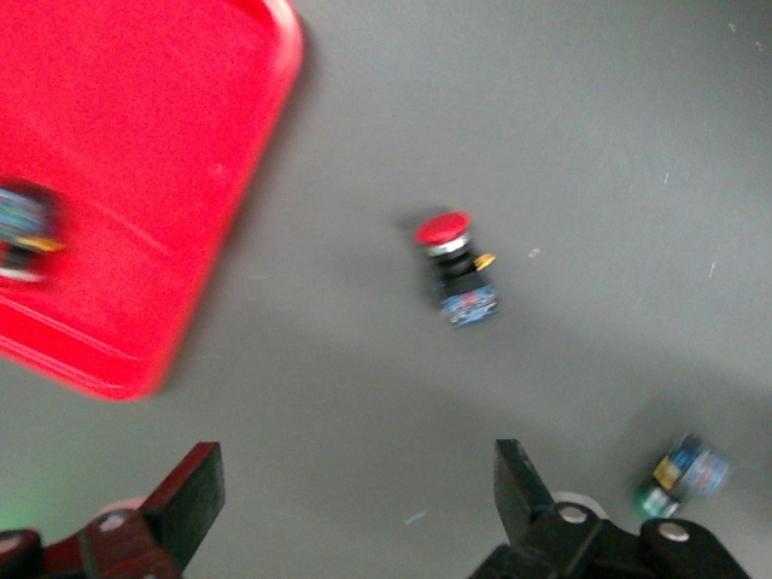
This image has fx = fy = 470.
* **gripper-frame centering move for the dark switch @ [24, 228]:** left by 245 mm, then up by 94 mm
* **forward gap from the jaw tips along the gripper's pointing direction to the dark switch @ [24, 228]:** 168 mm
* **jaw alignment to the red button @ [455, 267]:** right by 56 mm, then up by 67 mm
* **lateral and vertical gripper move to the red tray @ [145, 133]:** left by 159 mm, then up by 160 mm
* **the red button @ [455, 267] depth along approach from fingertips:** 168 mm
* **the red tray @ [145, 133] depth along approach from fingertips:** 171 mm
